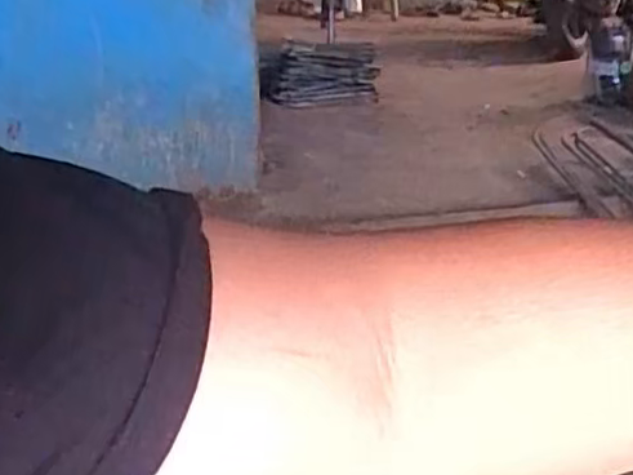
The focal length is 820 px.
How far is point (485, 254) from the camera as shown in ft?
0.867

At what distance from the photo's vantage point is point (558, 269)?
258 millimetres

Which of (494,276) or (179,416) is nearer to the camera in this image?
(179,416)

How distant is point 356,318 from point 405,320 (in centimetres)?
1.8

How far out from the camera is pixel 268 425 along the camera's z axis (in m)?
0.230

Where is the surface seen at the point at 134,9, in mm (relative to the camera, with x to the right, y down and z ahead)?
(-336, -426, 1589)

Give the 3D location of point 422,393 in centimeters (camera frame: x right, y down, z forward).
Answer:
(3.4, 4.9, 25.6)

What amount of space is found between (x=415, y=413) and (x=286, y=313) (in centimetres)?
5.7

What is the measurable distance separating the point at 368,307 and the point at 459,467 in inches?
2.58

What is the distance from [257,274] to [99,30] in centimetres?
148.8

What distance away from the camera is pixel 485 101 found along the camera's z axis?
2.875 m

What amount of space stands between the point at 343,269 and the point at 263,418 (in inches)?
2.05

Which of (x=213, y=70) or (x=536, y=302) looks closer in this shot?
(x=536, y=302)

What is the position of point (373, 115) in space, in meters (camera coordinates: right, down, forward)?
(0.201, -0.424, 2.855)

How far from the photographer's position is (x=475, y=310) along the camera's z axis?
25.6 centimetres

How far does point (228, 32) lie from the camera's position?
5.313 feet

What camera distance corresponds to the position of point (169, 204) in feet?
0.809

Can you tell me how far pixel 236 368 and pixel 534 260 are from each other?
103 mm

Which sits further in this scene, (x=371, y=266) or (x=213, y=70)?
(x=213, y=70)

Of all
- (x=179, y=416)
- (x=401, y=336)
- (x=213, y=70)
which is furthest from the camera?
(x=213, y=70)

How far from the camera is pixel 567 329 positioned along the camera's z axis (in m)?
0.256

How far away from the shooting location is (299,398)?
232 mm

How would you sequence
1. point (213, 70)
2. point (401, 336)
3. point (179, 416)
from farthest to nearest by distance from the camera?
1. point (213, 70)
2. point (401, 336)
3. point (179, 416)
